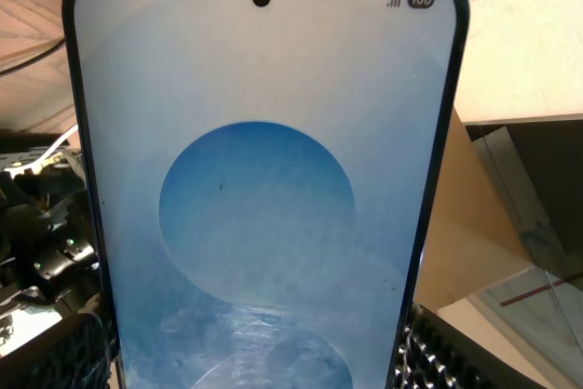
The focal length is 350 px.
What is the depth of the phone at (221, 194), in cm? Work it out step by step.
Physical size ≈ 7.9 cm
Opposite edges: (91, 194), (433, 194)
Apparent size = 433 - 91 = 342 px
Depth = focal length * physical size / apparent size = 350 * 7.9 / 342 = 8.1 cm
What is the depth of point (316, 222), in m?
0.08
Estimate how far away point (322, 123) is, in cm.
7.5
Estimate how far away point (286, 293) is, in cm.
8.9
